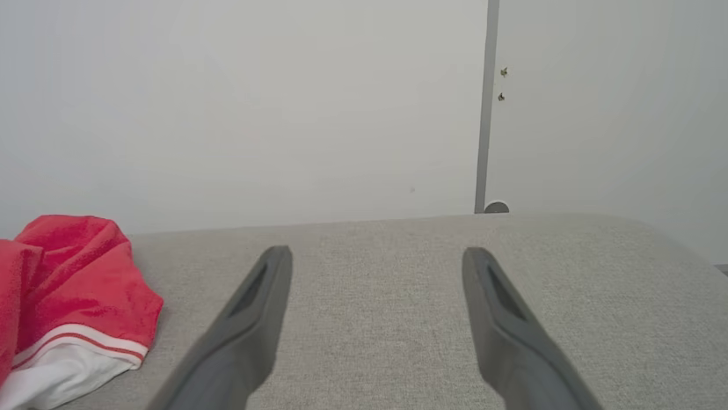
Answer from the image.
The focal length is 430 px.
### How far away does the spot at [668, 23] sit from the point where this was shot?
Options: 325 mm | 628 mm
628 mm

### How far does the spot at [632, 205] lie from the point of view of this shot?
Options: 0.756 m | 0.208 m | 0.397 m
0.756 m

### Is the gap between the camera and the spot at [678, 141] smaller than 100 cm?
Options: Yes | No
Yes

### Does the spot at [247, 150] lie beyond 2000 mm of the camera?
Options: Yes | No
No

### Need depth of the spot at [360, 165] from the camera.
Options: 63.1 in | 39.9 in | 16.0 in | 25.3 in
25.3 in

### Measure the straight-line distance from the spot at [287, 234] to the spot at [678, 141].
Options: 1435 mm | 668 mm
668 mm

